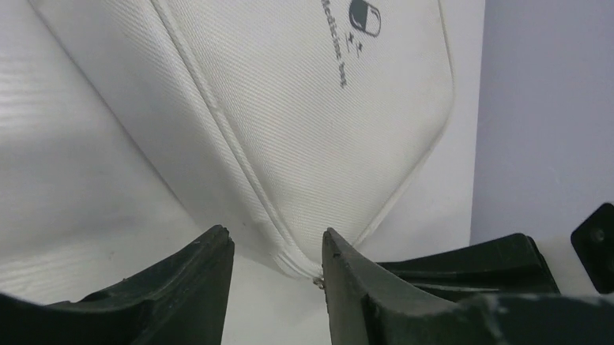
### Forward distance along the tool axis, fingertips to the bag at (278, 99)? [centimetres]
6.7

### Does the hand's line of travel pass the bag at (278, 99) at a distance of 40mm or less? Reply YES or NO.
YES

